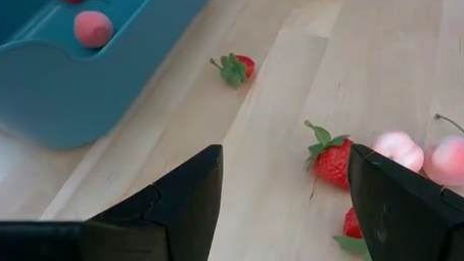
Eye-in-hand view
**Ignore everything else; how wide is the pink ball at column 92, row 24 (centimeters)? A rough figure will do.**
Maybe 3cm.

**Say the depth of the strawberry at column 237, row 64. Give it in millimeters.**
276mm.

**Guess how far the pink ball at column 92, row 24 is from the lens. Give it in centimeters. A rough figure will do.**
30cm.

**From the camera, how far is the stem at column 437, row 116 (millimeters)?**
254mm.

